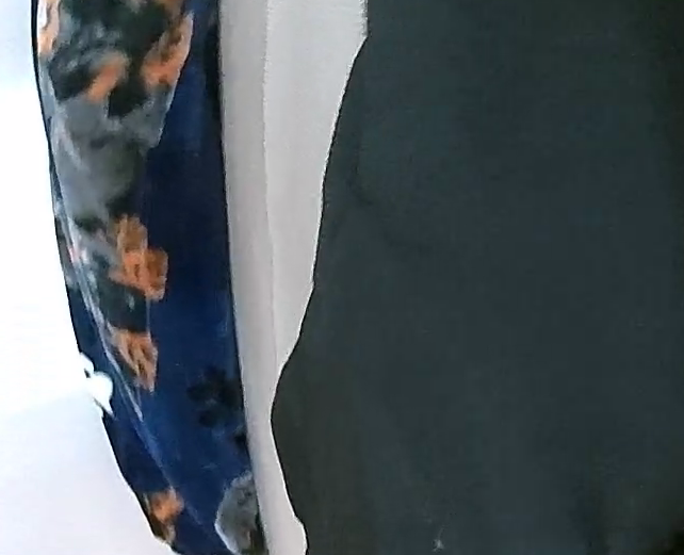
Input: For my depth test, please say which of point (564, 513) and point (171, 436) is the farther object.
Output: Point (171, 436).
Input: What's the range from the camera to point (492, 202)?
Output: 12.9 centimetres.
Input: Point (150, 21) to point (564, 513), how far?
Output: 46.4 centimetres.
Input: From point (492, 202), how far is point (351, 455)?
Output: 13.4 centimetres.
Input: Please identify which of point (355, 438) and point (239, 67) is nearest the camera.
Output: Point (355, 438).
